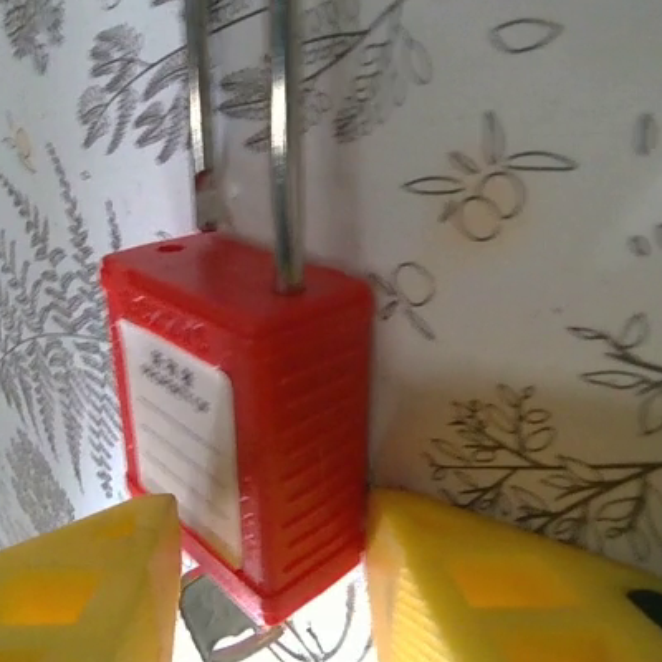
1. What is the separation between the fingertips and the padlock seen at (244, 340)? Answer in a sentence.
Measured at the fingertips, my distance to the padlock seen at (244, 340) is 0.035 metres.
